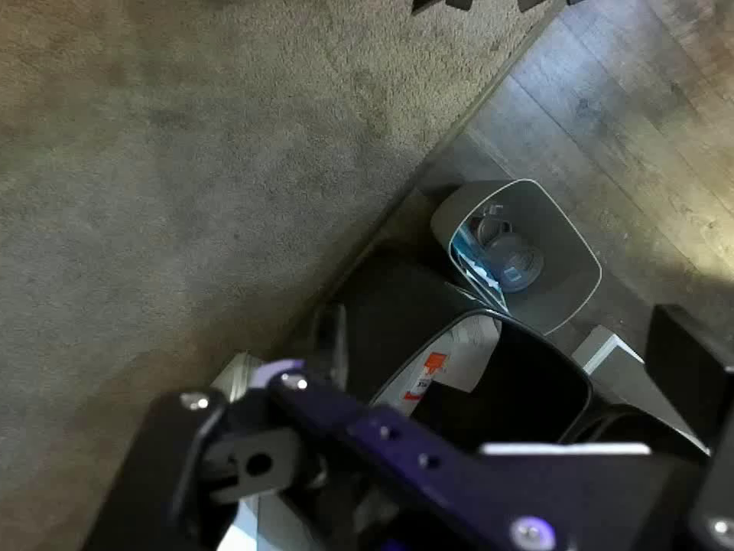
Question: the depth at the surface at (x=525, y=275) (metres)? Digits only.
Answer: 1.16

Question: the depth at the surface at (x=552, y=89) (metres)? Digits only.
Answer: 1.22

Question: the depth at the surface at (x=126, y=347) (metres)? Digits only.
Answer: 1.19

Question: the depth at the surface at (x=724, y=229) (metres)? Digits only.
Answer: 1.39

